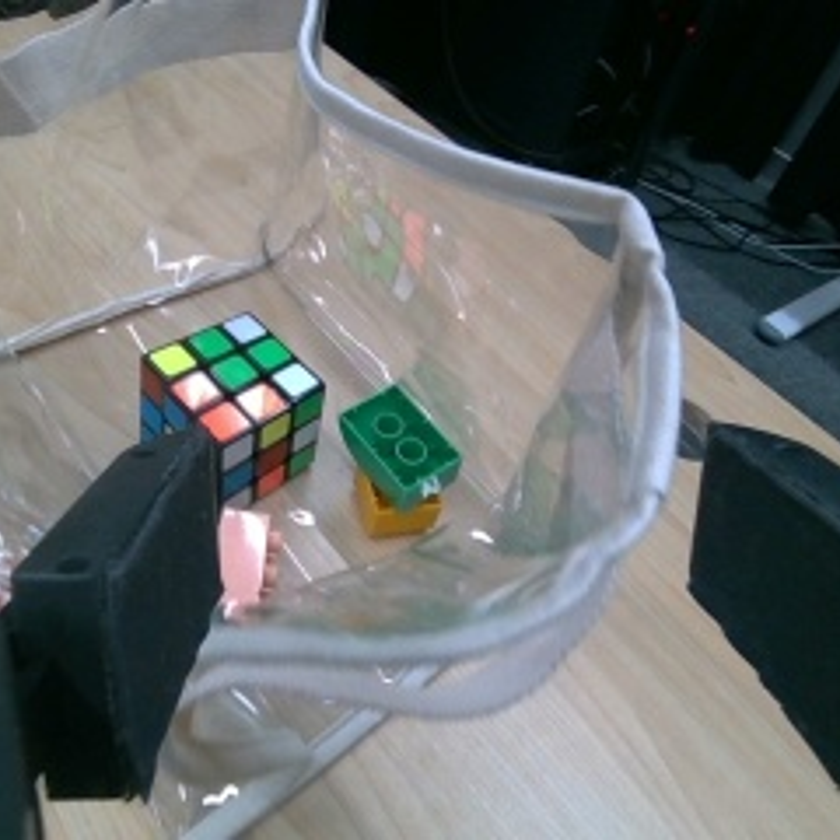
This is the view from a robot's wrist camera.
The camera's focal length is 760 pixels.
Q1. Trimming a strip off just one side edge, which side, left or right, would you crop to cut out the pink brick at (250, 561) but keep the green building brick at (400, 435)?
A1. left

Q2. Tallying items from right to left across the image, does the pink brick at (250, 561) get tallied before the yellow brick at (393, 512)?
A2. no

